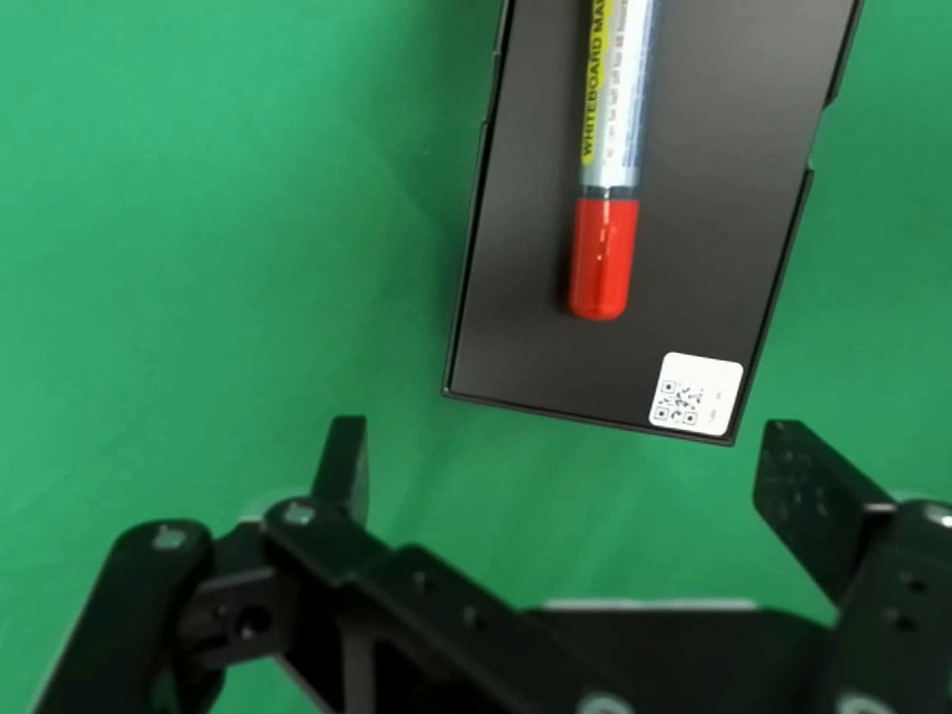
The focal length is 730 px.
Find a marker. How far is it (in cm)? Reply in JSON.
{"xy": [611, 198], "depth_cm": 20.8}
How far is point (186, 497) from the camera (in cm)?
35.8
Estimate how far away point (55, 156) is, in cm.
31.9
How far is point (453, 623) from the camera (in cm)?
8.5
